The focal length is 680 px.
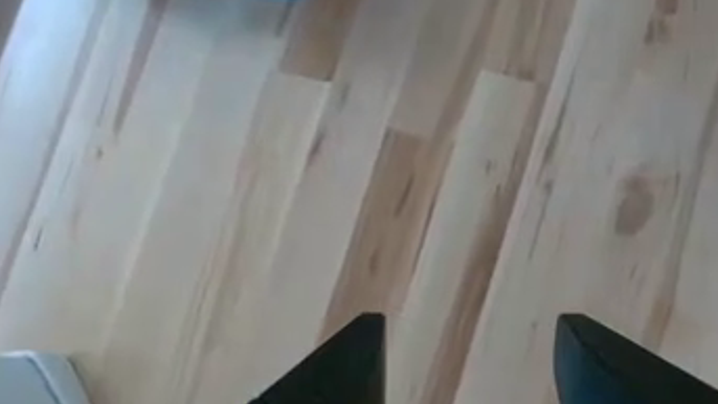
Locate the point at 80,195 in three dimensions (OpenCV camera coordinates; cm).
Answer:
(-18.4, -0.4, 46.9)

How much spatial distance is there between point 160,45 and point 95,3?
0.064 meters

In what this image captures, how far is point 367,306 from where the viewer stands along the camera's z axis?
0.398 m

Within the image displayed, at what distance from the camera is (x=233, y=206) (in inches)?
17.13

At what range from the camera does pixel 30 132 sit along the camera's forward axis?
0.490 m

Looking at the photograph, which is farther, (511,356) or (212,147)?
(212,147)

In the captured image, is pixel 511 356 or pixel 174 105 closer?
pixel 511 356

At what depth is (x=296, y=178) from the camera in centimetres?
42.6

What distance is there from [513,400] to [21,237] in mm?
342

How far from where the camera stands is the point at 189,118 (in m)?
0.456

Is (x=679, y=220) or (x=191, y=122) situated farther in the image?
(x=191, y=122)

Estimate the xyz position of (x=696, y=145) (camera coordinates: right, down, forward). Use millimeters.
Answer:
(186, -31, 360)

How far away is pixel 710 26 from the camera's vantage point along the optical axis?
0.370 meters

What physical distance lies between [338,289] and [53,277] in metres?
0.198

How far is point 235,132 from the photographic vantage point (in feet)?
1.458

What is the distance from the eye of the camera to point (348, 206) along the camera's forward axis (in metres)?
0.413

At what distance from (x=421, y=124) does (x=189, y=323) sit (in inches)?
7.43

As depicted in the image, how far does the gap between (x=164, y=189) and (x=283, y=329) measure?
12.4 cm

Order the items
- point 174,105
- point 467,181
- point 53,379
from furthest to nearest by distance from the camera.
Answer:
1. point 174,105
2. point 53,379
3. point 467,181

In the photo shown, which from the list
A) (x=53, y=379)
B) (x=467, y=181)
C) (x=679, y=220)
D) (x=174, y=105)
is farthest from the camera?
(x=174, y=105)

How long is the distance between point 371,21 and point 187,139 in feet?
0.463

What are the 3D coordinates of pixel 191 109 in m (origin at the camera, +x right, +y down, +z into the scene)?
(-0.108, -0.060, 0.457)

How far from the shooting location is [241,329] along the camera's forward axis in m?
0.418
